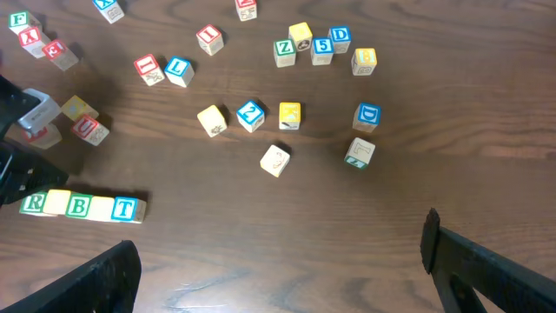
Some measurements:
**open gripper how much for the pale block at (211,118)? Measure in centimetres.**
3.1cm or so.

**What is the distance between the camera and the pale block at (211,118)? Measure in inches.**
Estimated at 15.9in.

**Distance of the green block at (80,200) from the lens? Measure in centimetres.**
Estimated at 36.7cm.

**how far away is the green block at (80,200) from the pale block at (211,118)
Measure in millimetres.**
202mm or so.

